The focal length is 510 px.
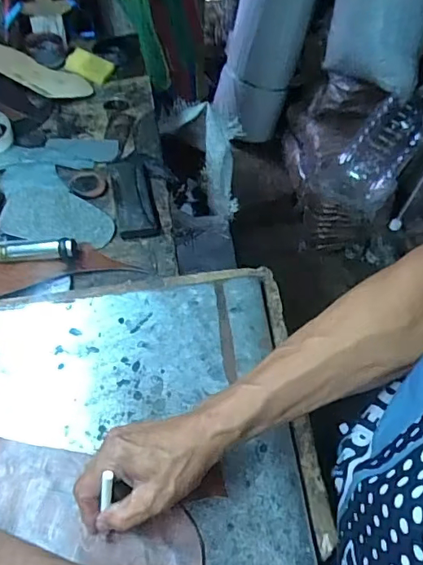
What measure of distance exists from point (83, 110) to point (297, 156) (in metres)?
1.26

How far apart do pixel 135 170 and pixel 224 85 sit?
144.0cm

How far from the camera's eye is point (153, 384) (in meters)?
0.52

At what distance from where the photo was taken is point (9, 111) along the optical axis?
35.91 inches

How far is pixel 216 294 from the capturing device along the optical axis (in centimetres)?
57.6

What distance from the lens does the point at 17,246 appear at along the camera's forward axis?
661 mm

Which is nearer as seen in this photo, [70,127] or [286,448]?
[286,448]

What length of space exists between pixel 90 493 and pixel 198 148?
91.7 centimetres

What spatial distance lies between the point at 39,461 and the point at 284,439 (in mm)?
235

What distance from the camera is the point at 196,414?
41.0 cm

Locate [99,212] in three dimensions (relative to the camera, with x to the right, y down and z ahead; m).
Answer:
(-0.158, -0.098, 0.709)

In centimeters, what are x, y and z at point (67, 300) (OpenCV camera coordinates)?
(-17.2, 2.1, 59.4)

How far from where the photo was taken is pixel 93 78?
3.229 feet

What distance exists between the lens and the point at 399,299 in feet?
1.26

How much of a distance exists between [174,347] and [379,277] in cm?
23.5

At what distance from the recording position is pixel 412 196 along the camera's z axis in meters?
1.71

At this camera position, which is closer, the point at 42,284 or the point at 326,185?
the point at 42,284

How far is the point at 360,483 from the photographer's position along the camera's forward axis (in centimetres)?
34.5

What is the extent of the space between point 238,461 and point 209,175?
0.73 metres

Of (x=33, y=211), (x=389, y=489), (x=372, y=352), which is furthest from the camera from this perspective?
(x=33, y=211)

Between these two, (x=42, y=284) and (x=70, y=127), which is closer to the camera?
(x=42, y=284)

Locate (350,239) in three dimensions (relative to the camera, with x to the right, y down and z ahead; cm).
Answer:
(48.1, -14.8, 178.4)

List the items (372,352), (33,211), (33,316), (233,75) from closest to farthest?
(372,352)
(33,316)
(33,211)
(233,75)
